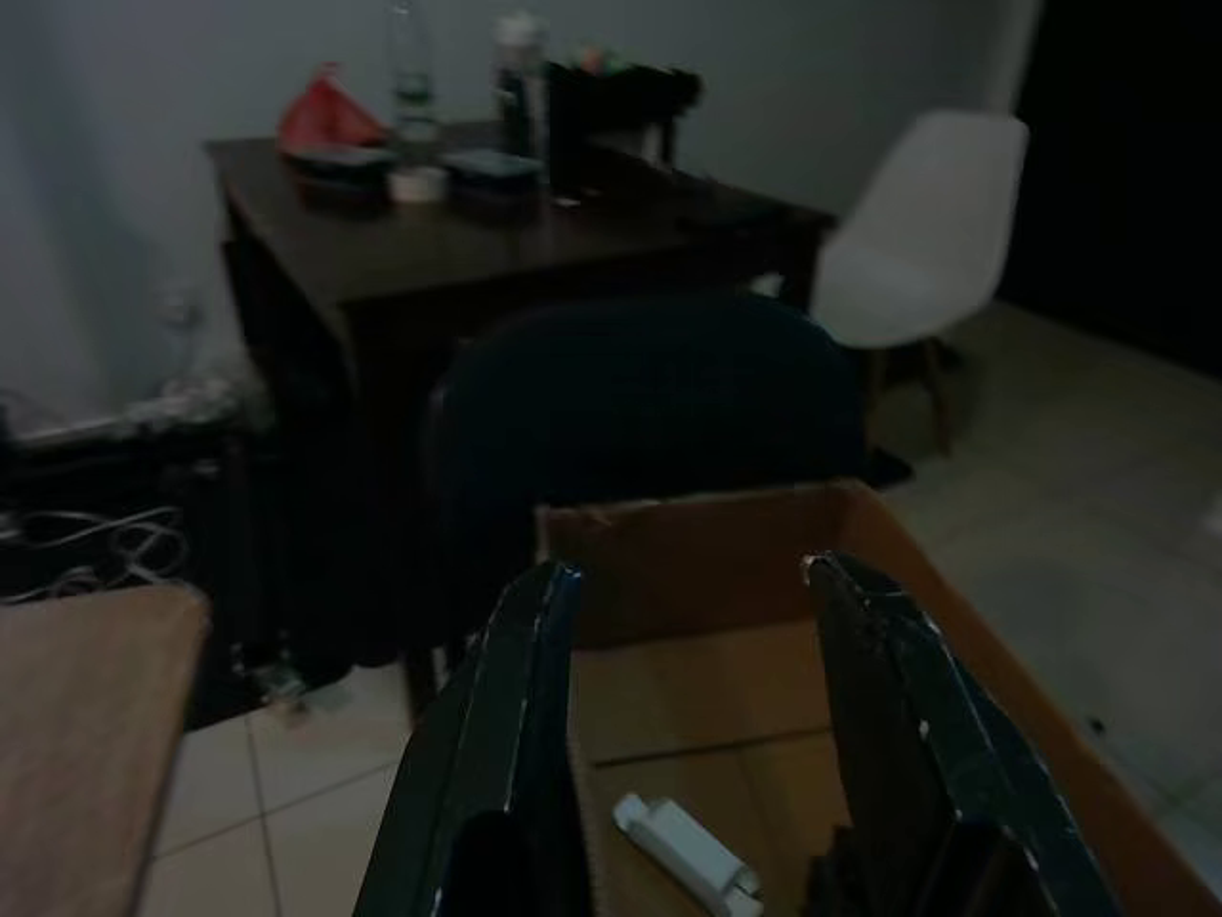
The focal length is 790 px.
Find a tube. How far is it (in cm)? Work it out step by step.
Location: (684, 853)
Opposite edges: (673, 877), (711, 834)
Span in the image = √((711 − 673)² + (877 − 834)²) = 57 px
Actual span ≈ 4.0 cm
Distance = focal length × actual span ÷ span in the image = 790 × 4.0 ÷ 57 = 55.4 cm
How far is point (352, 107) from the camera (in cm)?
135.2
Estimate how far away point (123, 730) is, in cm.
32.0
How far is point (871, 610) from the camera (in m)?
0.085
